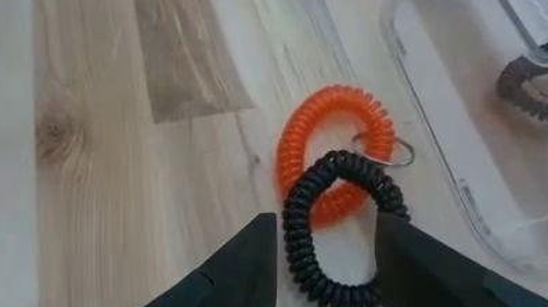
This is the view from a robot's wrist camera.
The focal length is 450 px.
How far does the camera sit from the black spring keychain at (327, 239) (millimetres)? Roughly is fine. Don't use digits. one hundred sixty-one millimetres
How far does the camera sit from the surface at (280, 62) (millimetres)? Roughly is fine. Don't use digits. one hundred ninety-seven millimetres
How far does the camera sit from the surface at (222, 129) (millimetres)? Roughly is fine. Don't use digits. one hundred seventy-nine millimetres
